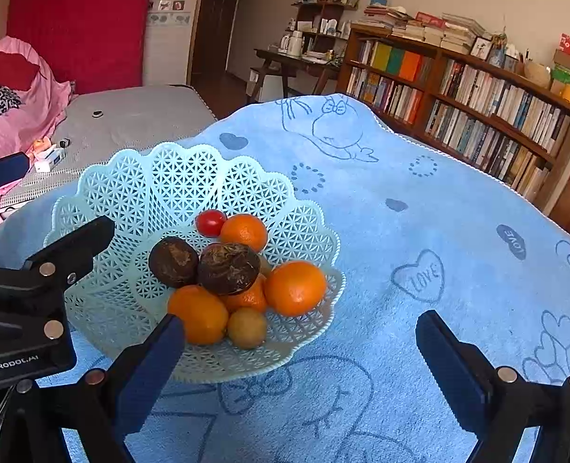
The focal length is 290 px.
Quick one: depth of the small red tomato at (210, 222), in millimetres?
246 millimetres
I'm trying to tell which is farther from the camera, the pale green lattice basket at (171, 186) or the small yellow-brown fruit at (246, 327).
the pale green lattice basket
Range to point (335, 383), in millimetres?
174 millimetres
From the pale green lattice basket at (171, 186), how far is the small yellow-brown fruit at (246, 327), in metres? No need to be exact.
0.16 metres
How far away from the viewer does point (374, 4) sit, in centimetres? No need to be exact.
147 centimetres
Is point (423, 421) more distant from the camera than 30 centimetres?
no
